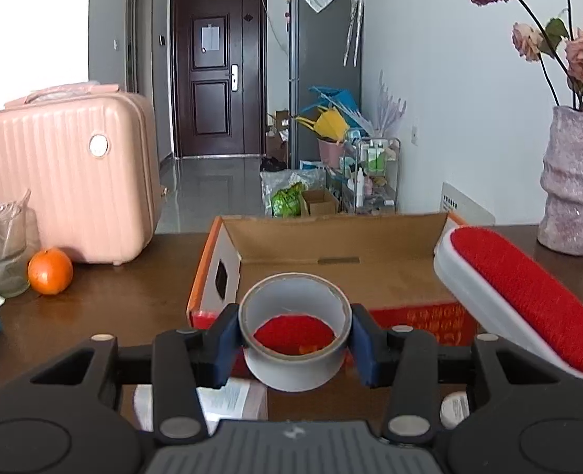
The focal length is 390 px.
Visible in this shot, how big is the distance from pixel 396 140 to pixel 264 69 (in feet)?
9.681

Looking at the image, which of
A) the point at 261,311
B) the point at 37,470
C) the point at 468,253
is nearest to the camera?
the point at 37,470

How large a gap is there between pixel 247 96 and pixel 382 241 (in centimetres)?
437.0

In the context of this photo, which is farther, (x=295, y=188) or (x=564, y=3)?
(x=295, y=188)

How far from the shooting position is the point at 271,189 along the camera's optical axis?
2.807 m

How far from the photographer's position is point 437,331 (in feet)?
1.076

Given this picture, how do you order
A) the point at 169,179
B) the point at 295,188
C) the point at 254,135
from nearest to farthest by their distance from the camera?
the point at 295,188 < the point at 169,179 < the point at 254,135

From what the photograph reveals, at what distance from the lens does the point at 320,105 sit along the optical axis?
8.963ft

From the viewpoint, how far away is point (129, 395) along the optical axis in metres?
0.304

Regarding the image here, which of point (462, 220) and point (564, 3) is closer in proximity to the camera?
point (462, 220)

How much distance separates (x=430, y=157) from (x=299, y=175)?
4.312 ft

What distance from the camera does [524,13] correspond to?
85.5cm

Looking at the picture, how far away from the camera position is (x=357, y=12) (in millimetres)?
2644

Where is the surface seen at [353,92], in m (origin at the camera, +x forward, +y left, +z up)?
(2.921, -0.489, 1.136)

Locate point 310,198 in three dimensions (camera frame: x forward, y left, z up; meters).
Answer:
(2.550, -0.124, 0.249)

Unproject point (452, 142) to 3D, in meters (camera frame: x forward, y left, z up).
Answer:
(1.452, -0.651, 0.377)

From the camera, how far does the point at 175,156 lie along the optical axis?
4737 millimetres

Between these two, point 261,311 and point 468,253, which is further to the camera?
point 468,253

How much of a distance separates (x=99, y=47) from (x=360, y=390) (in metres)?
2.982

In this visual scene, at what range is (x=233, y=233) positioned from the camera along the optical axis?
520 mm

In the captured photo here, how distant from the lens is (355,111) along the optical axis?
2.495m

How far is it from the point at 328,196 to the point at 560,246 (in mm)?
1962

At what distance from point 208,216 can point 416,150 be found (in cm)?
168.4
